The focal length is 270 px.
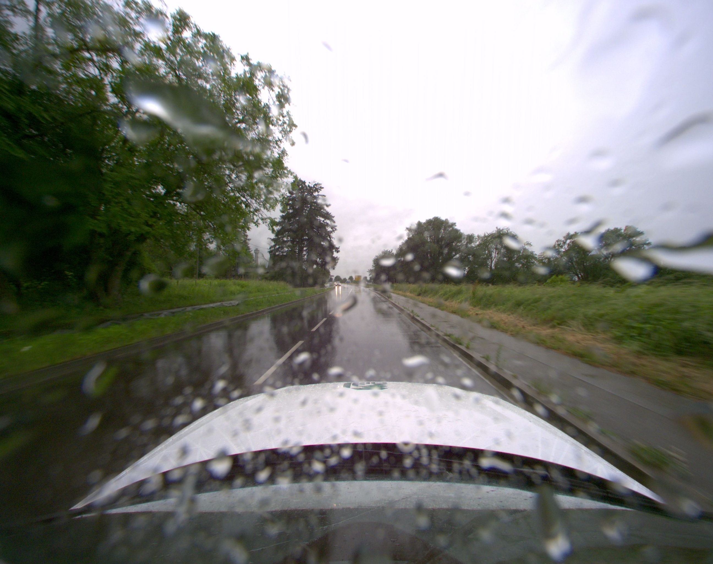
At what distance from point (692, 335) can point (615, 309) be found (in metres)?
1.87

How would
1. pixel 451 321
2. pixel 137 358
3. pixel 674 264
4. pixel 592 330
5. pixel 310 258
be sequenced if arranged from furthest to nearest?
pixel 674 264 > pixel 310 258 > pixel 451 321 > pixel 137 358 > pixel 592 330

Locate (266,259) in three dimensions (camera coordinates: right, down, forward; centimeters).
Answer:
(-2266, -499, 6343)

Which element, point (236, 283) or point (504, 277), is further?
point (504, 277)

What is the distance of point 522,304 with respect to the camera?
948 centimetres

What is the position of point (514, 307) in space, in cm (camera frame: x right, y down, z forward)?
(567, 99, 986)

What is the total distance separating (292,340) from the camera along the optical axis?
7.16 m

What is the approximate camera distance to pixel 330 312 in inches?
538

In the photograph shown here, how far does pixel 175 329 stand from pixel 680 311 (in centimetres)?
1203

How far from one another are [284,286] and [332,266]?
84.0 ft

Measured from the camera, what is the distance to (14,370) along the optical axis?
4.34 metres

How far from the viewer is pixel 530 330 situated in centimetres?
700

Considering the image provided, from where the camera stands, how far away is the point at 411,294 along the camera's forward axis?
2563 centimetres

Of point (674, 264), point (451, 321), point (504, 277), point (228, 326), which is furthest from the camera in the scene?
point (674, 264)

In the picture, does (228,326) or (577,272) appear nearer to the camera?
(228,326)

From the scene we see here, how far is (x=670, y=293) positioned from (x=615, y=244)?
87.0 metres

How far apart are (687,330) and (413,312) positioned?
7753 mm

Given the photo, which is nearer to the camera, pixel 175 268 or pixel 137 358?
pixel 137 358

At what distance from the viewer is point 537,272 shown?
2836 inches

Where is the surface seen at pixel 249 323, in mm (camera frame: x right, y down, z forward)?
(-5379, 2039, 12872)

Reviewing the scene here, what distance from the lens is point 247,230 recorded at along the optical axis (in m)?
14.1

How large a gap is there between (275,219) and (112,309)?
742cm

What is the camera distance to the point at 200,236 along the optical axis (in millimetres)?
15972
